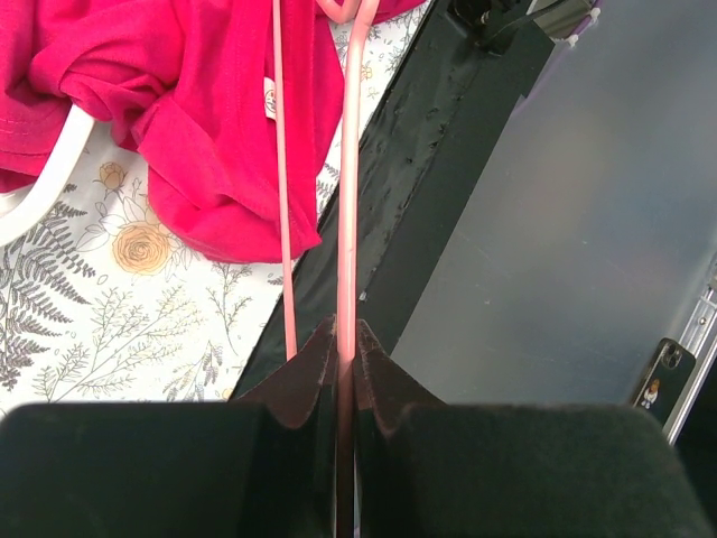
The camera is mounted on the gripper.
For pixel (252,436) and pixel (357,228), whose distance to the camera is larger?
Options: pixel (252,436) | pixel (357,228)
pixel (357,228)
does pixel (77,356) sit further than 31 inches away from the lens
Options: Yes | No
No
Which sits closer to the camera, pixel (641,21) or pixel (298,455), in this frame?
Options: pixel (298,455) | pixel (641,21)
pixel (298,455)
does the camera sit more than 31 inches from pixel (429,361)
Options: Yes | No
No
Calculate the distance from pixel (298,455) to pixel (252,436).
0.7 inches.
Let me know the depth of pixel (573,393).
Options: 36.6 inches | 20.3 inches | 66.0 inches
20.3 inches
